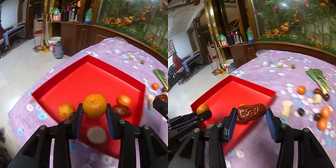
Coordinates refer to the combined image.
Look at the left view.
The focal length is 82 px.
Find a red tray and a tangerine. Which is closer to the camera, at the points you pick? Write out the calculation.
Red tray: pixel (62, 79), depth: about 22.7 cm
Tangerine: pixel (95, 101), depth: about 10.6 cm
Compare the depths: 10.6 < 22.7
Answer: tangerine
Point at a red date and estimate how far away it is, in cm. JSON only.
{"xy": [122, 110], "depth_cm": 17.0}
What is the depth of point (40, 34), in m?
2.68
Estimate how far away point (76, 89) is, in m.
0.22
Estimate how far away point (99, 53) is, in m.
0.38
